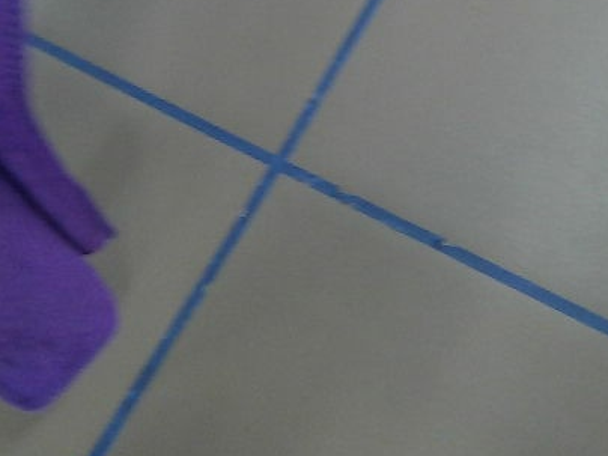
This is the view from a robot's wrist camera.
<question>Of the surface at (340, 431) and the surface at (373, 17), which sits deeper in the scene?</question>
<answer>surface at (373, 17)</answer>
<question>depth from camera for the surface at (477, 271)
Use centimeters. No need to be exact. Leave out the unit.</question>
<answer>49</answer>
<question>What's the range from the camera to the surface at (327, 72)? Use centimeters. No need to be exact. Leave out the unit.</question>
<answer>53</answer>
<question>Estimate the distance from the camera to the surface at (128, 21). Use centimeters. No need to be exact. Leave out the unit.</question>
<answer>54</answer>
<question>Looking at this photo, what's the depth of the surface at (106, 149)? Use centimeters. No need to be exact. Leave out the unit.</question>
<answer>51</answer>
<question>What's the depth of the surface at (149, 244) in this frame? Use centimeters. No need to be exact. Leave out the unit.</question>
<answer>49</answer>
<question>How far does the surface at (149, 244) sit from the surface at (327, 72)? Use centimeters. No need to be exact. Leave out the unit.</question>
<answer>19</answer>
